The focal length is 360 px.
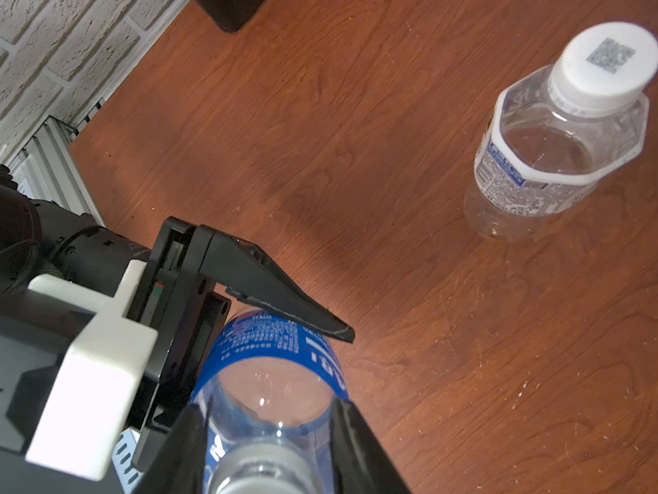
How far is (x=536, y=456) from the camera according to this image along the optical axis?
326 mm

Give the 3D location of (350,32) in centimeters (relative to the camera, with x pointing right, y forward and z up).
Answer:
(2.4, 42.3, 24.0)

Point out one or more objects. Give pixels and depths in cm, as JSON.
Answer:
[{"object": "white-labelled bottle", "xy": [552, 149], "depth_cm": 18.7}]

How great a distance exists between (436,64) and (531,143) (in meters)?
0.243

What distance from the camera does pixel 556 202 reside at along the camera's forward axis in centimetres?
22.9

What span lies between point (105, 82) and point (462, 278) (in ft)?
2.062

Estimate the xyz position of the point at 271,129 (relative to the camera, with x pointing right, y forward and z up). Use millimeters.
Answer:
(-73, 428, 136)

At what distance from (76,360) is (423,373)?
313mm

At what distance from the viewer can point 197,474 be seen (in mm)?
85

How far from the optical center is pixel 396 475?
2.95 inches

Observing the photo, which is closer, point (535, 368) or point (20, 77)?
point (535, 368)

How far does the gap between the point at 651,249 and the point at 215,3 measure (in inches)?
19.26

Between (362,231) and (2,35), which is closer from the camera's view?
(362,231)

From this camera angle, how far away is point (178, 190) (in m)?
0.445

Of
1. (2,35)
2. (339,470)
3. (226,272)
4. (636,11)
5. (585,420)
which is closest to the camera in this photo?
(339,470)

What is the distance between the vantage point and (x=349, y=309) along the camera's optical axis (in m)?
0.374

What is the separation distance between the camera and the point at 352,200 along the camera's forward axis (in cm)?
39.0

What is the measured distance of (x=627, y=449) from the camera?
31.6 cm
